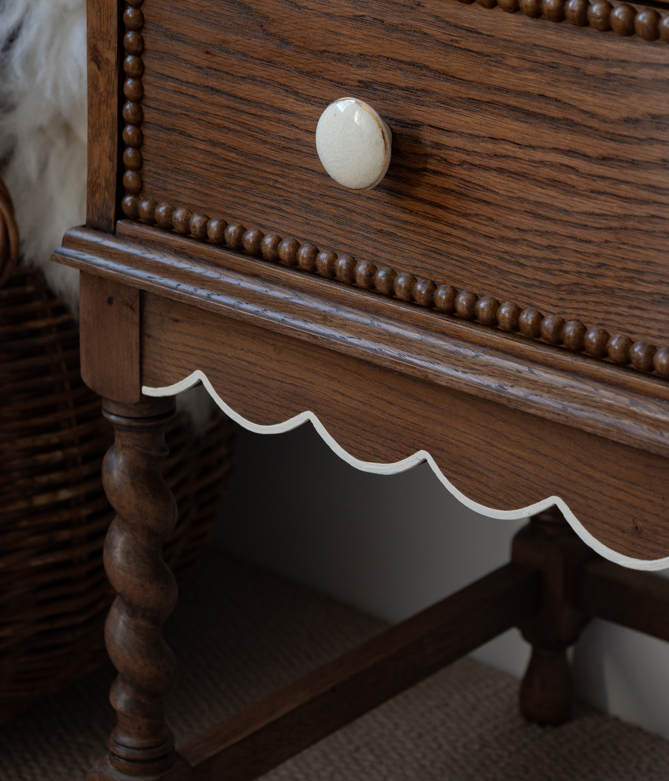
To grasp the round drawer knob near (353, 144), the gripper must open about 3.8 centimeters.
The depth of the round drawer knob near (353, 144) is 57.3 centimeters.
